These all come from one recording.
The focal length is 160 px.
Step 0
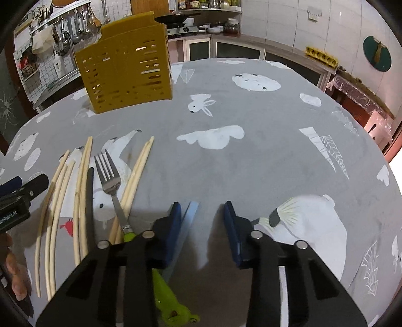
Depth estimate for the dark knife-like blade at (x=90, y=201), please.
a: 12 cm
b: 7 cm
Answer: a
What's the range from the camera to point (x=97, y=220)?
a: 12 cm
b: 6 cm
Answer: a
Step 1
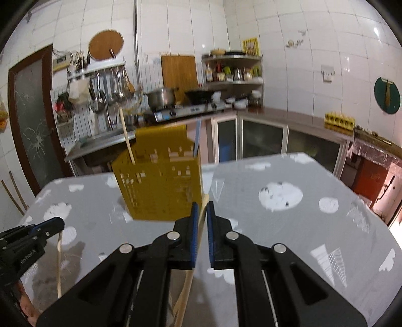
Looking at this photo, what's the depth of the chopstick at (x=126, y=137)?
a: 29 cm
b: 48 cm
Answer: a
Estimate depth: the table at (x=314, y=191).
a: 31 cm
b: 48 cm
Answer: a
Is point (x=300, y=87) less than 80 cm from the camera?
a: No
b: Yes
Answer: a
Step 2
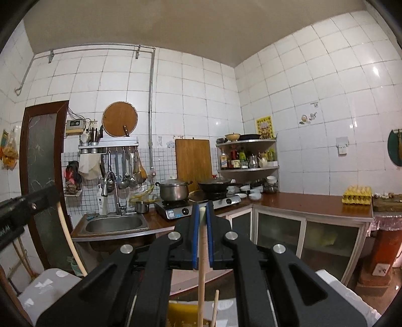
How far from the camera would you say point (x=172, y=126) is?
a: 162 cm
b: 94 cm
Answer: a
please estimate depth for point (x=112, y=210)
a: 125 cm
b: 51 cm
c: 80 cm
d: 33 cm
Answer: a
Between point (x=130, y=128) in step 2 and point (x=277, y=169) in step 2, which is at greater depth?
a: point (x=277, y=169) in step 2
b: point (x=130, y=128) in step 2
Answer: a
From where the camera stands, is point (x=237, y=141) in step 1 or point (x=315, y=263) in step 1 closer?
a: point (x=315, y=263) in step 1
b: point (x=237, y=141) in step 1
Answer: a
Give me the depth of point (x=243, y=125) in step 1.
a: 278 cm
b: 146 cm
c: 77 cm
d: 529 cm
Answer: b
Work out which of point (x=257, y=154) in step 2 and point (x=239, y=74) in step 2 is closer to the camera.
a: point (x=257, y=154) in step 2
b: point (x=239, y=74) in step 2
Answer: a
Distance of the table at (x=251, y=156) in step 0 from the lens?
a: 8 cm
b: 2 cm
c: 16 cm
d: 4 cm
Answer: c
